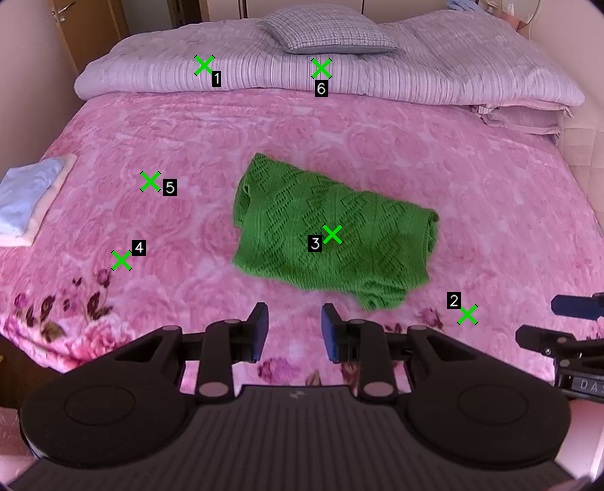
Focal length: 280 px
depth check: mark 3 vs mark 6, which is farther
mark 6
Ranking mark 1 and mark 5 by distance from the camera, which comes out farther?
mark 1
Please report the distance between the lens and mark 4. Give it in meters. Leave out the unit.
0.49
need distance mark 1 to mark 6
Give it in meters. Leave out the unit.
0.36
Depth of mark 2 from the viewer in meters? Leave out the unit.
0.44
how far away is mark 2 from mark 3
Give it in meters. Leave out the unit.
0.30
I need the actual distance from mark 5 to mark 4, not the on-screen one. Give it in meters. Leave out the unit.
0.22
